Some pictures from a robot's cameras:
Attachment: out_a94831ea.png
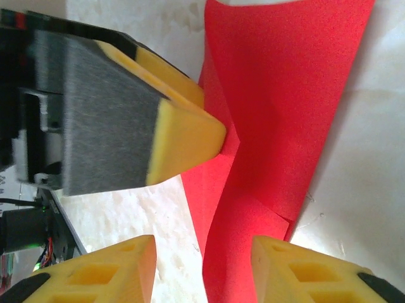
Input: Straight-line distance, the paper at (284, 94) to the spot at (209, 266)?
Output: 107 mm
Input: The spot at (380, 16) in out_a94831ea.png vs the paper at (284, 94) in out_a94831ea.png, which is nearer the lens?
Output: the spot at (380, 16) in out_a94831ea.png
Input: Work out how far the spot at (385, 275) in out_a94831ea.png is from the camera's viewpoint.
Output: 93 mm
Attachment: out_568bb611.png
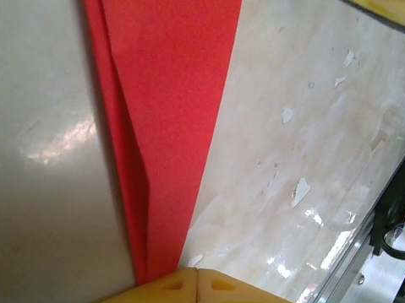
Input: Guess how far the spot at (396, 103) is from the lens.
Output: 216 mm
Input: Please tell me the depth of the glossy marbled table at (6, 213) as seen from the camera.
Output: 51 mm
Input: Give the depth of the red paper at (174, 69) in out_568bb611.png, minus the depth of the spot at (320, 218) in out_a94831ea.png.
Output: -45 mm
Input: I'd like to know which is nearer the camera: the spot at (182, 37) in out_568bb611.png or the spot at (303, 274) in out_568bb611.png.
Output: the spot at (182, 37) in out_568bb611.png
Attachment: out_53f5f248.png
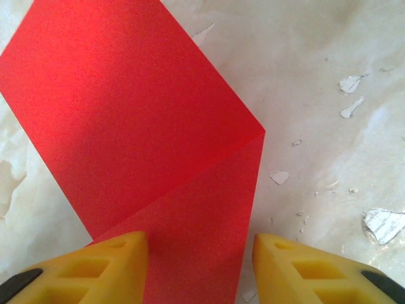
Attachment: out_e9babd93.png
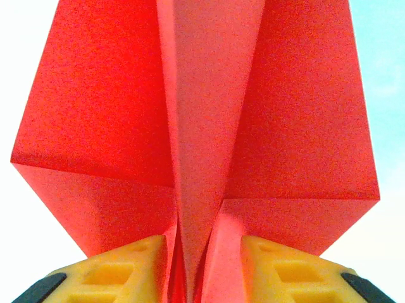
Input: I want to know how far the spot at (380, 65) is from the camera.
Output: 89 mm
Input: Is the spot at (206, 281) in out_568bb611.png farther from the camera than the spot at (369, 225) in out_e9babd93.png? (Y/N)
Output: N
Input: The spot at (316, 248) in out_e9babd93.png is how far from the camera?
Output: 89 mm
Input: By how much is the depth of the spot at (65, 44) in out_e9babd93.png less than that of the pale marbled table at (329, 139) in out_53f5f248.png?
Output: 36 mm
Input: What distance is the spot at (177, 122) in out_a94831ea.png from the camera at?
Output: 91 mm
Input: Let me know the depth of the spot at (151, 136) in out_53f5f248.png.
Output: 105 mm
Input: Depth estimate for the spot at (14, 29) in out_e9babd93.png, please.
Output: 89 mm
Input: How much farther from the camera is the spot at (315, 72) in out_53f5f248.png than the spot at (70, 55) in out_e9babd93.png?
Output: 39 mm
